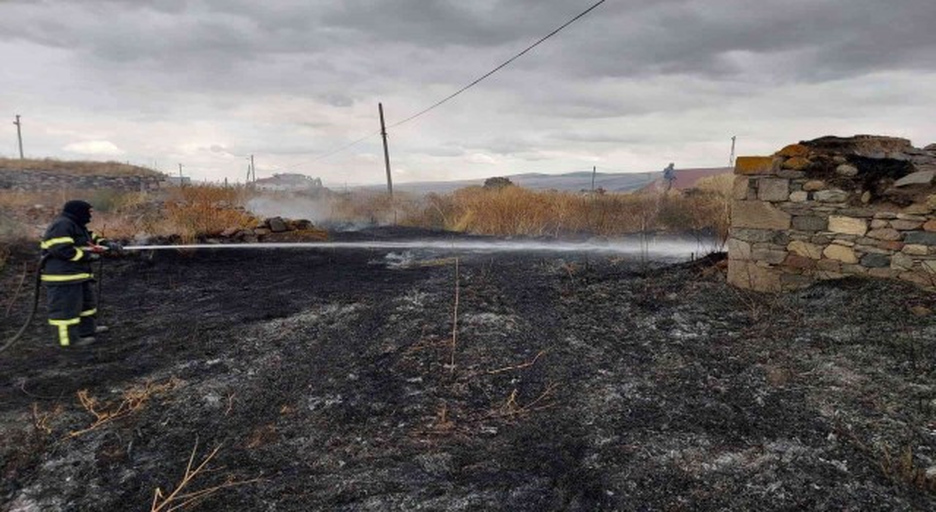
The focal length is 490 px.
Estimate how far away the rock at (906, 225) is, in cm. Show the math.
Edges: (890, 223), (922, 225)
Actual size ≈ 35.6 cm
Apparent size = √((922 − 890)² + (225 − 223)²) = 32 px
Depth = focal length × actual size ÷ apparent size = 490 × 35.6 ÷ 32 = 545.1 cm
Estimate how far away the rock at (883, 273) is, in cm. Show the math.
Edges: (867, 271), (899, 273)
Actual size ≈ 37.2 cm
Apparent size = √((899 − 867)² + (273 − 271)²) = 32 px
Depth = focal length × actual size ÷ apparent size = 490 × 37.2 ÷ 32 = 569.6 cm
